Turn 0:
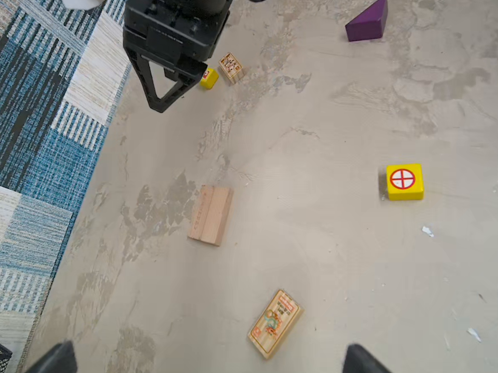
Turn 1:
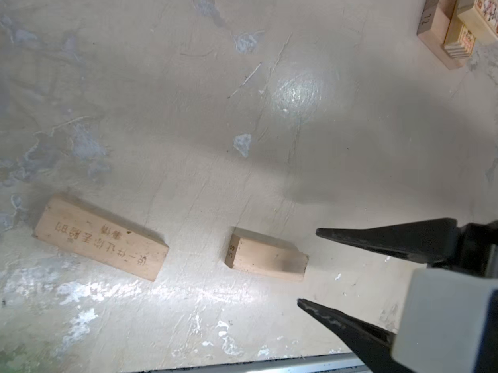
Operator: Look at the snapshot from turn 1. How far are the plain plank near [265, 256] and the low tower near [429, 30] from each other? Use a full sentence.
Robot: The Euclidean distance from the plain plank near [265, 256] to the low tower near [429, 30] measures 11.0 inches.
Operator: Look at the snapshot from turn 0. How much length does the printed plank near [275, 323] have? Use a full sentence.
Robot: The true length of the printed plank near [275, 323], not its pixel size, is 2.4 inches.
